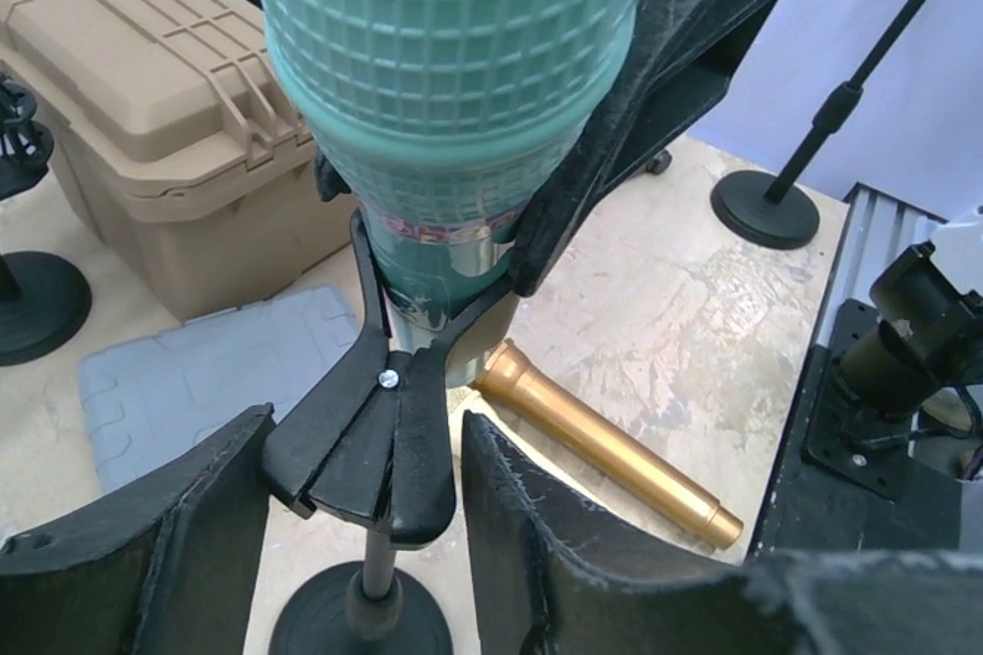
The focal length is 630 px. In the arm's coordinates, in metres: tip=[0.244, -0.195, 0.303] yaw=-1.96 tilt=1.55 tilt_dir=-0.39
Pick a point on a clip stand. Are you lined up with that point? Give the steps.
Clip stand: pixel (354, 450)
Where the gripper would land if it went straight down: (368, 426)
Gap right in the image ≈ -0.002 m
Gap up in the image ≈ -0.016 m
Image right, in the arm's axes = (cos(yaw), sin(yaw)) = (cos(-1.96), sin(-1.96)) = (-0.379, -0.925)
Image up, in the arm's axes = (-sin(yaw), cos(yaw)) = (0.925, -0.379)
Move = gap right * image right + gap up * image up = -0.002 * (-0.379, -0.925) + (-0.016) * (0.925, -0.379) = (-0.014, 0.008) m
New position = tip + move = (0.244, -0.195) + (-0.014, 0.008) = (0.230, -0.187) m
Length of the move = sqrt((-0.014)^2 + 0.008^2) = 0.016 m
Lined up (within 0.02 m)? 0.016 < 0.02, so yes
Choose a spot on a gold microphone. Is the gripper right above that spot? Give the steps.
Gold microphone: pixel (515, 384)
Where the gripper would land if it went straight down: (368, 426)
Gap right in the image ≈ 0.106 m
Gap up in the image ≈ 0.188 m
Image right, in the arm's axes = (cos(yaw), sin(yaw)) = (cos(-1.96), sin(-1.96)) = (-0.379, -0.925)
Image up, in the arm's axes = (-sin(yaw), cos(yaw)) = (0.925, -0.379)
Move = gap right * image right + gap up * image up = 0.106 * (-0.379, -0.925) + 0.188 * (0.925, -0.379) = (0.134, -0.169) m
New position = tip + move = (0.244, -0.195) + (0.134, -0.169) = (0.378, -0.364) m
Length of the move = sqrt(0.134^2 + (-0.169)^2) = 0.216 m
Lined up (within 0.02 m)? 0.216 >= 0.02, so no
